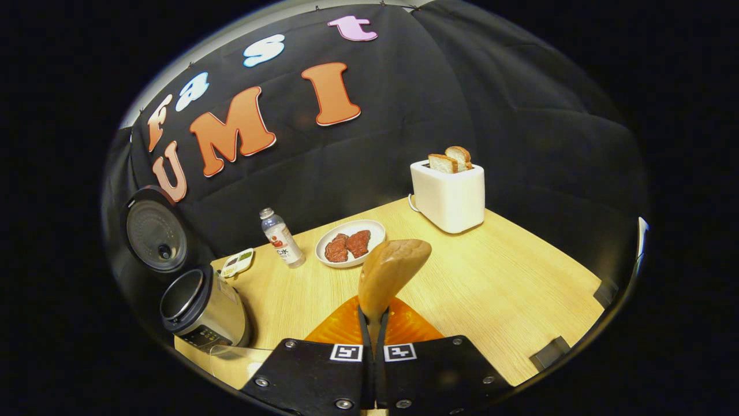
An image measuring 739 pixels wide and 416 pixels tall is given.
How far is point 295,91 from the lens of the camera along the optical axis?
0.473 metres

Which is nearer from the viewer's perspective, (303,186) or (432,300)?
(432,300)

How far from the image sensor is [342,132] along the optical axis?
0.580 meters

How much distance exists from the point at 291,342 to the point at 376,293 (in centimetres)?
5.7

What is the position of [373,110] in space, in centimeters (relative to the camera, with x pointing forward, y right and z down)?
(56.2, 1.0, -41.4)

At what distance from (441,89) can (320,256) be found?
0.834 meters

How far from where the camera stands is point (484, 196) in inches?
14.12

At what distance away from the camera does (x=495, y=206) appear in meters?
0.687

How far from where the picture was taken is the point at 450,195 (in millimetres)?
346

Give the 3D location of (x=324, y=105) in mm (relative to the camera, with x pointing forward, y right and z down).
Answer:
(520, -161, -419)

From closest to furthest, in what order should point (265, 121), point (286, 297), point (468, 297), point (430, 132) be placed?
1. point (468, 297)
2. point (286, 297)
3. point (265, 121)
4. point (430, 132)

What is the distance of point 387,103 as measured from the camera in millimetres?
558

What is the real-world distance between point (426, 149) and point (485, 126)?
0.291 m

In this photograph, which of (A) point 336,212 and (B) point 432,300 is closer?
(B) point 432,300

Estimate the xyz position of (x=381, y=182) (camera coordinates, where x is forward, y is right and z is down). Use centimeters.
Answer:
(69.3, 4.2, -13.1)

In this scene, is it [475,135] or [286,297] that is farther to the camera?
[475,135]

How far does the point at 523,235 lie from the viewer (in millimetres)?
295

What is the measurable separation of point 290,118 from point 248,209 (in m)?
0.430

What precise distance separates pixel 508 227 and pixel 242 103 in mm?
945

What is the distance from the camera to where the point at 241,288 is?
425 mm

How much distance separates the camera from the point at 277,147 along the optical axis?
1.813ft

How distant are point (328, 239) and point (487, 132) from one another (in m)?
0.763

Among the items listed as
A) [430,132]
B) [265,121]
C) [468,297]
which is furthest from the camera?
[430,132]
